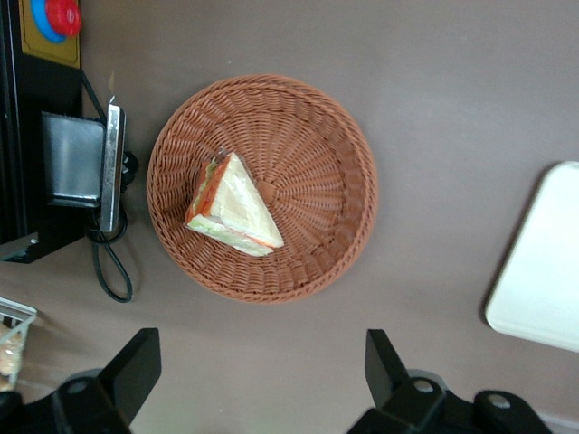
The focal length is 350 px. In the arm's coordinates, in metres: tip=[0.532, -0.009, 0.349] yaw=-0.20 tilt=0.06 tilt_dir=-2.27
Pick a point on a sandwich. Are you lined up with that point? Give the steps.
Sandwich: at (228, 212)
Going straight down, the gripper lands at: (288, 207)
Offset right in the image ≈ -0.064 m
Offset up in the image ≈ 0.013 m
Image right, in the arm's axes = (cos(yaw), sin(yaw)) = (cos(-0.20), sin(-0.20)) = (0.980, -0.199)
Image up, in the arm's axes = (-sin(yaw), cos(yaw)) = (0.199, 0.980)
Move = offset right · image right + offset up · image up = -0.064 · (0.980, -0.199) + 0.013 · (0.199, 0.980) = (-0.060, 0.025) m
New position = tip + move = (0.532, -0.009) + (-0.060, 0.025) = (0.472, 0.016) m
Distance to move = √((-0.060)² + 0.025²) = 0.065 m
Lined up (within 0.02 m)? 0.065 ≥ 0.02, so no
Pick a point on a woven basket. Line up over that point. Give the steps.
Woven basket: at (306, 154)
Going straight down, the gripper lands at: (288, 207)
Offset right in the image ≈ 0.024 m
Offset up in the image ≈ 0.072 m
Image right, in the arm's axes = (cos(yaw), sin(yaw)) = (cos(-0.20), sin(-0.20)) = (0.980, -0.199)
Image up, in the arm's axes = (-sin(yaw), cos(yaw)) = (0.199, 0.980)
Move = offset right · image right + offset up · image up = 0.024 · (0.980, -0.199) + 0.072 · (0.199, 0.980) = (0.038, 0.066) m
New position = tip + move = (0.532, -0.009) + (0.038, 0.066) = (0.570, 0.057) m
Distance to move = √(0.038² + 0.066²) = 0.076 m
Lined up before the move (within 0.02 m)? 0.076 ≥ 0.02, so no
